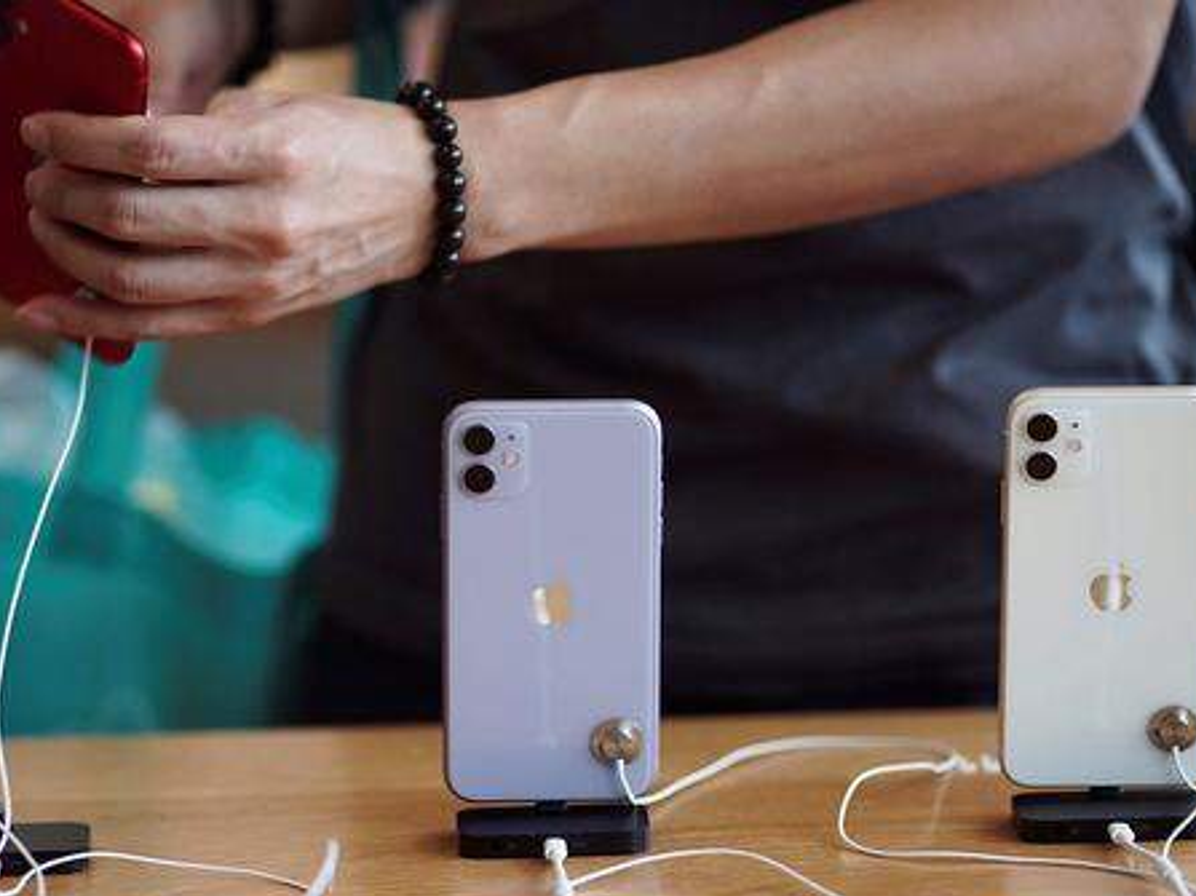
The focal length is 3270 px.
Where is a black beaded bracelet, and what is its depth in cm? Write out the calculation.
Position in the image: (442, 180)
Opposite edges: (429, 84), (453, 276)
Size in pixels = sqrt((453 - 429)**2 + (276 - 84)**2) = 193 px
Actual size ~ 7.7 cm
Depth = focal length * actual size / size in pixels = 3270 * 7.7 / 193 = 130.5 cm
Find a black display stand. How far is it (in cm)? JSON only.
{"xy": [1103, 814], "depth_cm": 124.5}
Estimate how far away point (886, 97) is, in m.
1.351
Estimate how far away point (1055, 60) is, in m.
1.362
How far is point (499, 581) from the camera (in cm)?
123.5
